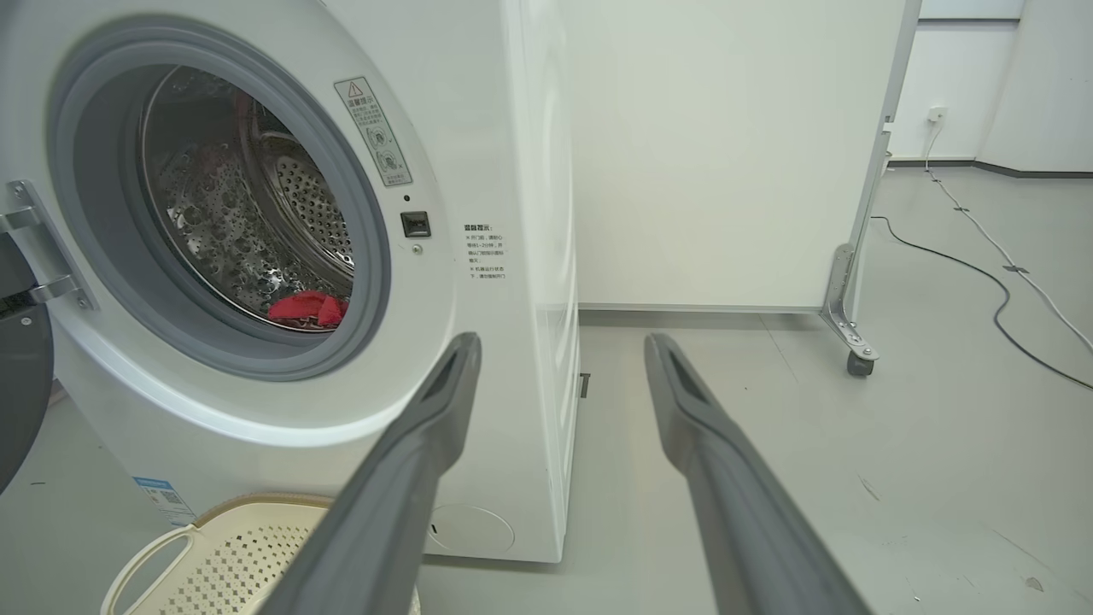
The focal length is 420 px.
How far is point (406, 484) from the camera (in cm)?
6.7
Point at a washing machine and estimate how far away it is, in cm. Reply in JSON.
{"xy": [286, 210], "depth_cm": 69.9}
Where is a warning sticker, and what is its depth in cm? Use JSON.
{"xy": [354, 90], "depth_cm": 28.2}
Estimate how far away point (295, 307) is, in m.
0.47
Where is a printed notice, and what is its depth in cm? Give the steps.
Location: (483, 237)
Opposite edges: (484, 224), (489, 280)
Apparent size = √((489 - 484)² + (280 - 224)²) = 56 px
Real size ≈ 4.1 cm
Depth = focal length · real size / apparent size = 420 · 4.1 / 56 = 30.7 cm
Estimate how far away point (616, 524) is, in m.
0.57
